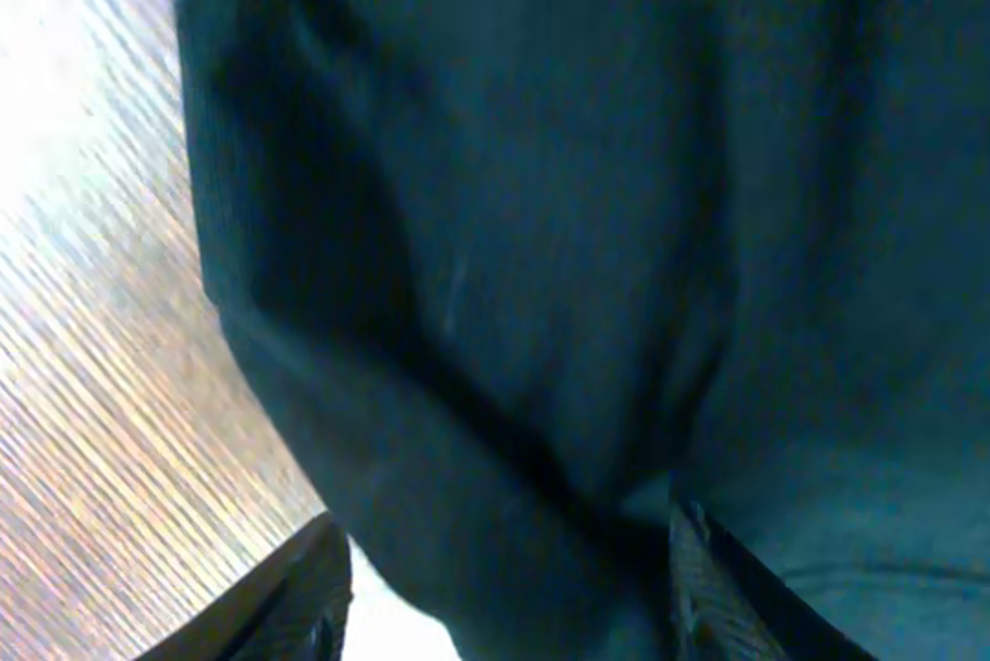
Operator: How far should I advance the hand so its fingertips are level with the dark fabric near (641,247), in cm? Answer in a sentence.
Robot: Ignoring sideways offset, the dark fabric near (641,247) is ahead of the fingertips along the tool axis by 1.9 centimetres.
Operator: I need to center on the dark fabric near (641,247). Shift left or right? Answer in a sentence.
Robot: Horizontally, the dark fabric near (641,247) is offset from the gripper to the right.
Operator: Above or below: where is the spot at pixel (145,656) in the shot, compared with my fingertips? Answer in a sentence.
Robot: In the shot, the spot at pixel (145,656) is below the fingertips.
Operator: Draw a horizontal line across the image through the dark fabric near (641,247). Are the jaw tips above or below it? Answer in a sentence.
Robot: In the image, the jaw tips are below the dark fabric near (641,247).
